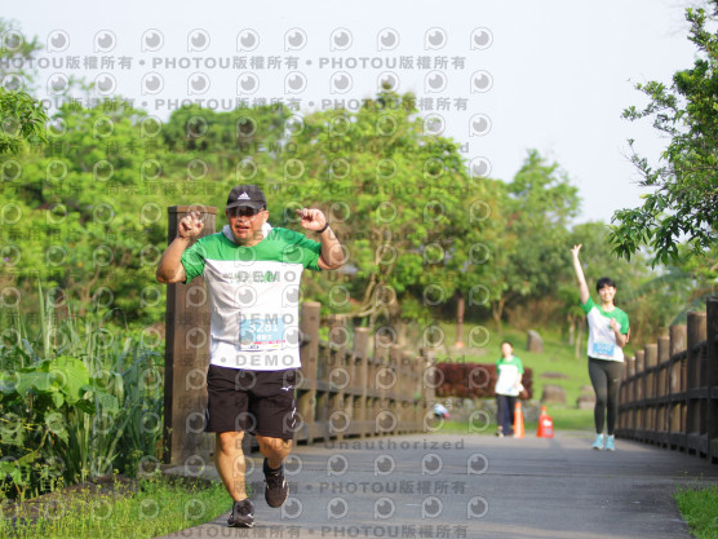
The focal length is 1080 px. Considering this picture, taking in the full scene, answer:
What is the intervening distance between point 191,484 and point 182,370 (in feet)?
2.78

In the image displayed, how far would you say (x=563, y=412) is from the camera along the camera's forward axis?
37.8 meters

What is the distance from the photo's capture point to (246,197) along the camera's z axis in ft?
17.3

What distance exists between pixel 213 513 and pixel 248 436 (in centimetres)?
302

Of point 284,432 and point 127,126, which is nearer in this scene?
point 284,432

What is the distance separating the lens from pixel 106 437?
22.1 feet

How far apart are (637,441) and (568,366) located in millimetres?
34574

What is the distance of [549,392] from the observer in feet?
136

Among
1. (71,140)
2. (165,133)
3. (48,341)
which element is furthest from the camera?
(165,133)

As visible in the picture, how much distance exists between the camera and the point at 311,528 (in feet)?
17.1

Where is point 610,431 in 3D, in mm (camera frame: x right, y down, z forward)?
(2690, 1729, 11579)

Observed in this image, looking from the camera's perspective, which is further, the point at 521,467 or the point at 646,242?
the point at 521,467

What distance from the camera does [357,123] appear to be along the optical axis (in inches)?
1241

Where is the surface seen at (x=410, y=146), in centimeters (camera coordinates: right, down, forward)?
(154, -371, 3267)

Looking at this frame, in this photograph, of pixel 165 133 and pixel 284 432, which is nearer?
pixel 284 432

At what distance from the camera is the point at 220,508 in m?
5.72

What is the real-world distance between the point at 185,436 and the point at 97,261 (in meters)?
16.2

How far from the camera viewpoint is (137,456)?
6767mm

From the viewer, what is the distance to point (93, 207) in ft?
83.0

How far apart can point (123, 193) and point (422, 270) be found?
1064cm

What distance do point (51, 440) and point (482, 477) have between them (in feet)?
9.78

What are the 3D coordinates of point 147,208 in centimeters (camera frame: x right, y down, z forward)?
(-412, -119, 2103)

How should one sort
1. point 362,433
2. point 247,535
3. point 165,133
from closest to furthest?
point 247,535 → point 362,433 → point 165,133
